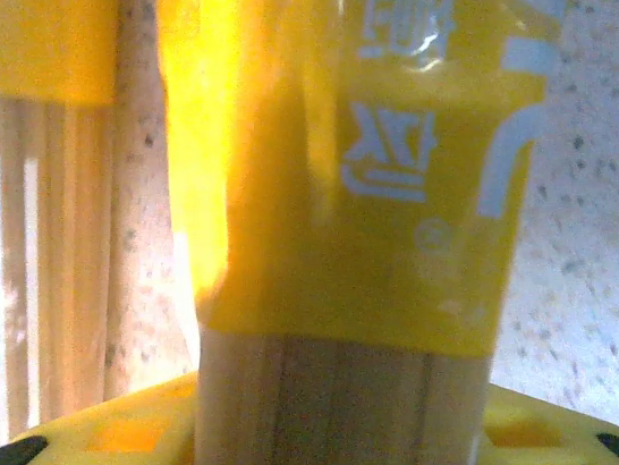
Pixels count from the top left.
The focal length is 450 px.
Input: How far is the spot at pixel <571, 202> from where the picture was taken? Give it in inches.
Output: The spot at pixel <571, 202> sits 3.7 inches from the camera.
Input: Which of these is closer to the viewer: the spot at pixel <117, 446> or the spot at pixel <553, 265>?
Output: Of the spot at pixel <117, 446> and the spot at pixel <553, 265>, the camera is closer to the spot at pixel <117, 446>.
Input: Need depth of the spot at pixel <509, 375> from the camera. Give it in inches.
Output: From the lens, the spot at pixel <509, 375> is about 4.3 inches away.
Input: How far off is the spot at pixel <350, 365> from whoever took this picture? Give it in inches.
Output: From the lens, the spot at pixel <350, 365> is about 2.1 inches away.
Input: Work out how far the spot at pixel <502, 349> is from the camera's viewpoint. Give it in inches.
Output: The distance from the camera to the spot at pixel <502, 349> is 4.2 inches.
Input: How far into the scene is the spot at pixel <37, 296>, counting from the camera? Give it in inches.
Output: In camera coordinates, the spot at pixel <37, 296> has a depth of 3.5 inches.
